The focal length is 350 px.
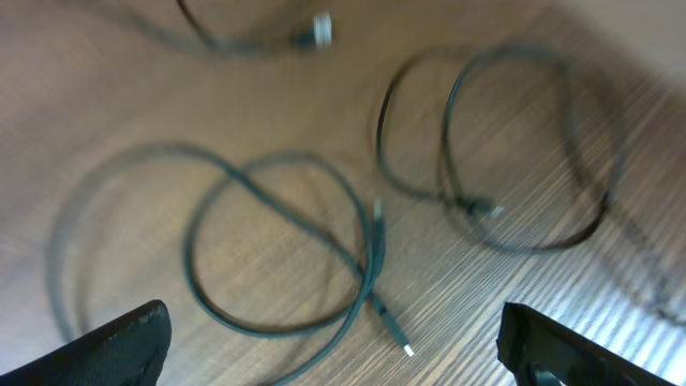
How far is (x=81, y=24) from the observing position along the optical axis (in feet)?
0.878

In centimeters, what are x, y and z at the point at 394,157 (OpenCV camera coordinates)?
(4.0, -2.5, 25.1)

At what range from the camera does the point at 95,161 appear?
0.237 metres

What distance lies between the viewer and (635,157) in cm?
26.4

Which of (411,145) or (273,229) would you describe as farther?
(411,145)

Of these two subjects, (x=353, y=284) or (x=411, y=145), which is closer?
(x=353, y=284)

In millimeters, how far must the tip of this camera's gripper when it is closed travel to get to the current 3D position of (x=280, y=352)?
137

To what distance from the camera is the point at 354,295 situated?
223 millimetres

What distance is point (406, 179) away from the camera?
24.7cm

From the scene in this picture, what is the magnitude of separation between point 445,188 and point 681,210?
0.581 ft

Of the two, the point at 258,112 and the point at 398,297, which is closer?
the point at 398,297

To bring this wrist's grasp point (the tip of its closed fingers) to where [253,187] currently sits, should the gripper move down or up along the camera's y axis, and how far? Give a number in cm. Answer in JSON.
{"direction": "up", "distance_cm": 3.8}

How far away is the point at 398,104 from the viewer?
264 mm

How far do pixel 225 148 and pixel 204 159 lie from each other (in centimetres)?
1.6

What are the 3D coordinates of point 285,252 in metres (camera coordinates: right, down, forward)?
(-0.035, 0.040, 0.228)

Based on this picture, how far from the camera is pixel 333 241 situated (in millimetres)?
232

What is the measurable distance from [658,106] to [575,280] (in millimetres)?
167

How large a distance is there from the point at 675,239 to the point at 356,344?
241 mm

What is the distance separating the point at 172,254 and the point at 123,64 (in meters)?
0.151

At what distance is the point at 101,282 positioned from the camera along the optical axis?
8.50 inches

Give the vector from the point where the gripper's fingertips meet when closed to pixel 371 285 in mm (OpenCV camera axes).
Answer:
(21, 26, 130)

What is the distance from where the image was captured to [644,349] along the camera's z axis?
0.738 feet

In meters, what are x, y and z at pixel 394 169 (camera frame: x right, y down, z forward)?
(0.040, -0.016, 0.249)

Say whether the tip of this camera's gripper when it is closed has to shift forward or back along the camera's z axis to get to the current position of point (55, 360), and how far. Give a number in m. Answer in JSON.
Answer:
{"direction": "back", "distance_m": 0.033}

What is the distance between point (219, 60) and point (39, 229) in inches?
6.58
